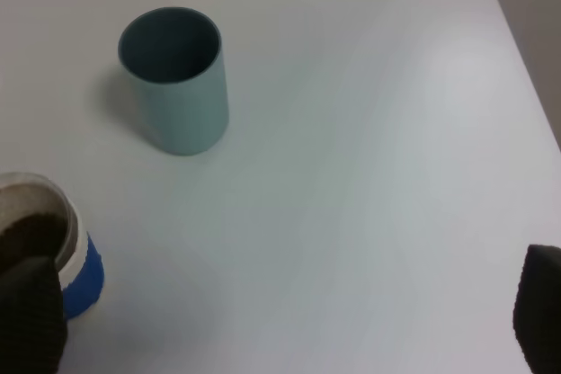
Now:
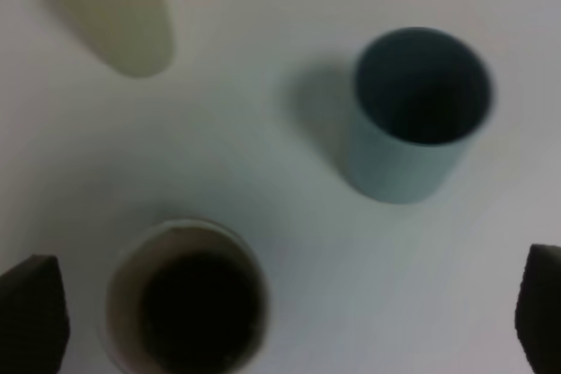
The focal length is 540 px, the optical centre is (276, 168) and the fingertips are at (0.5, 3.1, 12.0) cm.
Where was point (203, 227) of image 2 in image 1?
[19, 181]
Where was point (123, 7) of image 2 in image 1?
out of view
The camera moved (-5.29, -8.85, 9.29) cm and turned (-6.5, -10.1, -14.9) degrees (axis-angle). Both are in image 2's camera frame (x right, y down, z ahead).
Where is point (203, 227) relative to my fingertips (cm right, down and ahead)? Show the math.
Match in image 1: (19, 181)
Lens distortion: small
Without the rotation = (19, 181) rotated by (6.5, 10.1, 14.9) degrees = (138, 70)
Parallax in y = 70 - 227 = -157 px
Pixels from centre = 70 - 168 = -98 px
Depth = (focal length * move down - pixels from centre * move ahead) / parallax = (540 * (-8.85) - (-98) * 9.29) / (-157) = (-4779 - (-910.42)) / (-157) = -3868.58 / (-157) = 24.6 cm
Right of the camera = (x - centre x) * depth / focal length = (203 - 276) * 24.6 / 540 = -3.3 cm
Down from the camera = (y - centre y) * depth / focal length = (227 - 168) * 24.6 / 540 = 2.7 cm
From the fingertips = (right, down, depth) - fingertips = (-3.3, 2.7, 24.6) - (0.5, 3.1, 12.0) = (-3.8, -0.4, 12.6) cm
Between the fingers? no
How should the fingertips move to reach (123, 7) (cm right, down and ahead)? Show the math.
Match in image 1: out of view, so can't triangulate
Estimated depth: about 30.8 cm
Right of the camera: about -8.6 cm
Down from the camera: about -9.1 cm
From the fingertips = (right, down, depth) - fingertips = (-8.6, -9.1, 30.8) - (0.5, 3.1, 12.0) = (-9.1, -12.2, 18.8) cm
Between the fingers? no
